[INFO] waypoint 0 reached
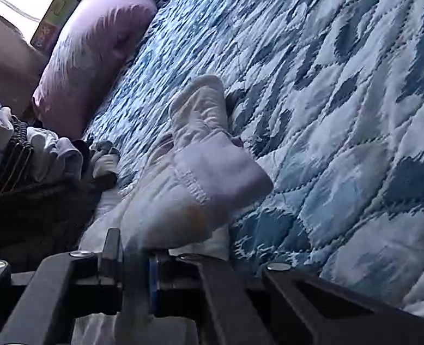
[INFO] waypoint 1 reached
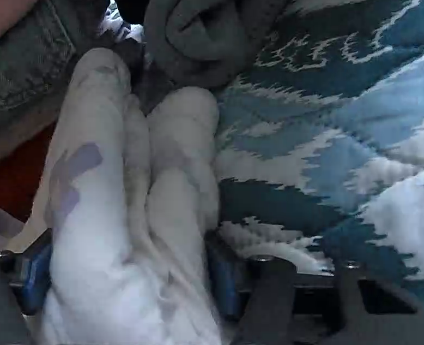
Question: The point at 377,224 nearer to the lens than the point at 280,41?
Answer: yes

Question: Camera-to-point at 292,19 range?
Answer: ~7.7 inches

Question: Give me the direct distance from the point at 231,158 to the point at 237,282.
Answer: ~3.2 inches

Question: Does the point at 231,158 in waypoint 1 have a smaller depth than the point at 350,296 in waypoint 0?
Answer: no

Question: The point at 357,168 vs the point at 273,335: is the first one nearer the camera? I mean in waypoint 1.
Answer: no

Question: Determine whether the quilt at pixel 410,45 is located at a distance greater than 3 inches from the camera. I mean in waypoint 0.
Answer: yes

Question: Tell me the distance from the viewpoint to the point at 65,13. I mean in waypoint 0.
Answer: ~68.7 inches

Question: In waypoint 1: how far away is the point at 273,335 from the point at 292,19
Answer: ~6.6 inches

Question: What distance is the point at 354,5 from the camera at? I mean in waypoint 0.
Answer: ~10.5 inches

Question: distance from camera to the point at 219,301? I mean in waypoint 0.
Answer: ~3.0 inches

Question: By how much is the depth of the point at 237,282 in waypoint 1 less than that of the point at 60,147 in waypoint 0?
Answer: 19.8 inches

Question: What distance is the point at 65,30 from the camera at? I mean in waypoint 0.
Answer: ~57.7 inches

